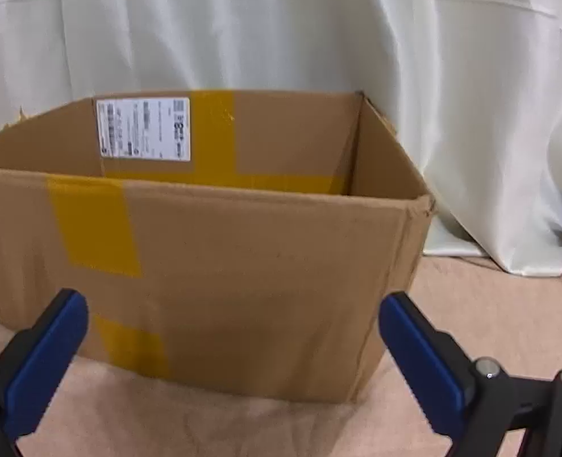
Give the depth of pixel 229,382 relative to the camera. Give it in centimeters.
Around 22.4 cm.
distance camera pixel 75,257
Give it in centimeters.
The depth is 17.8 cm.
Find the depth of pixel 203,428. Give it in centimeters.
The depth is 20.8 cm.
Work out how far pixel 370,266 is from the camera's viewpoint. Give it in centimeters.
About 15.8 cm from the camera.
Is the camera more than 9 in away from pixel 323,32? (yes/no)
yes
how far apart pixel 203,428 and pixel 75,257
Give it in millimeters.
Just about 142 mm.
